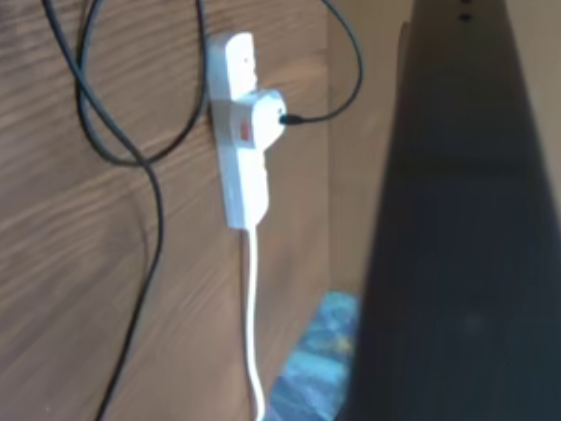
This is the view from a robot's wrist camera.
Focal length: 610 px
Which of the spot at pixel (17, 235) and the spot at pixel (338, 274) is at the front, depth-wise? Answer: The spot at pixel (17, 235).
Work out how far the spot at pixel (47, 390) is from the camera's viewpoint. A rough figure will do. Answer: 45 cm.
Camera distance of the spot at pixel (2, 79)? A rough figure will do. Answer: 38 cm.
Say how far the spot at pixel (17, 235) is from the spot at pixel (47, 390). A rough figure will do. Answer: 11 cm.
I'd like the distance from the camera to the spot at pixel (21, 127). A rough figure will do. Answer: 40 cm.
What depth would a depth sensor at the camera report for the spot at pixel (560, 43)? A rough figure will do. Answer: 77 cm.
